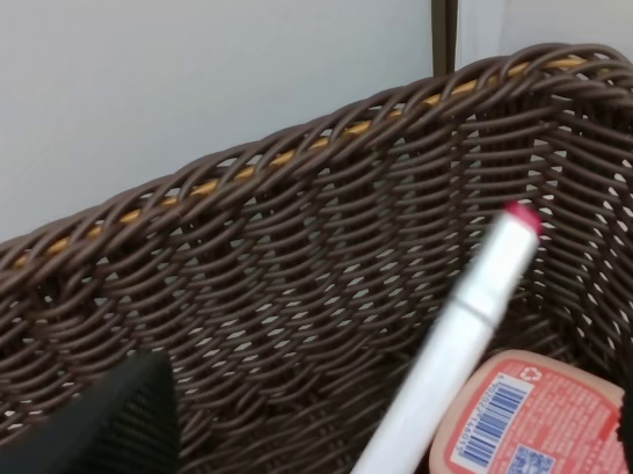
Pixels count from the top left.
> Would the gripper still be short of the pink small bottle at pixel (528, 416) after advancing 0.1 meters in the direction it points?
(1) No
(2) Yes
(1)
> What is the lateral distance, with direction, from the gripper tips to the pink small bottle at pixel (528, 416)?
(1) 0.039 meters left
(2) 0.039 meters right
(2)
